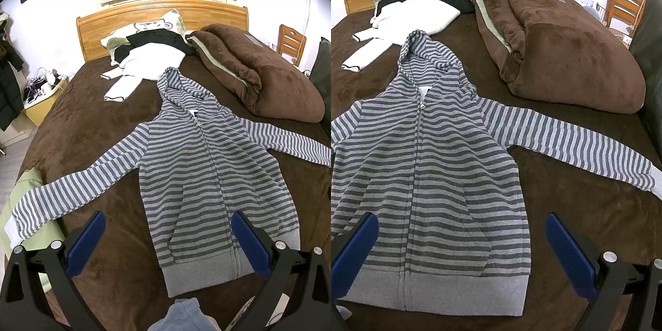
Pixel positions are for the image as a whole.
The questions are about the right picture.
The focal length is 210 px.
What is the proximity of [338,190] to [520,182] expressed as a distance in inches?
15.17

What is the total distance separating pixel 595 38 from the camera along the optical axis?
0.453 meters

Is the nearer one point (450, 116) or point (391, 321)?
point (391, 321)

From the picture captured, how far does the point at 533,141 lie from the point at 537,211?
0.158m

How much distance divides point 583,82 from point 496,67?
0.964ft

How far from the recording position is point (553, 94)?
50.1cm

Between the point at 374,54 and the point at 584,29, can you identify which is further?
the point at 374,54

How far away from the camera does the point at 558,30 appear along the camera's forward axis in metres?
0.431

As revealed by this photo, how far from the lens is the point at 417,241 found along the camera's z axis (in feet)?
1.053

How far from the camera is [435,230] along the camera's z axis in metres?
0.335

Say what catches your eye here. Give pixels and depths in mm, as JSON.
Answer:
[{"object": "folded brown blanket", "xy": [555, 42], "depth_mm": 428}, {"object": "striped hoodie", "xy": [424, 172], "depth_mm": 388}, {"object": "white garment", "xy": [409, 14], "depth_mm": 654}]

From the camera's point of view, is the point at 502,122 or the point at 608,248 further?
the point at 502,122

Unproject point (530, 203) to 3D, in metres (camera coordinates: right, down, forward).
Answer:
(0.068, 0.074, 0.394)

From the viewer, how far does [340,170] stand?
358 mm

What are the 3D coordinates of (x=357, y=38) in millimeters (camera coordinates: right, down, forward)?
(-628, -600, 656)

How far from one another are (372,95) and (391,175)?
11.99 inches

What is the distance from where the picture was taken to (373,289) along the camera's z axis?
0.856 ft

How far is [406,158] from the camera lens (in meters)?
0.398
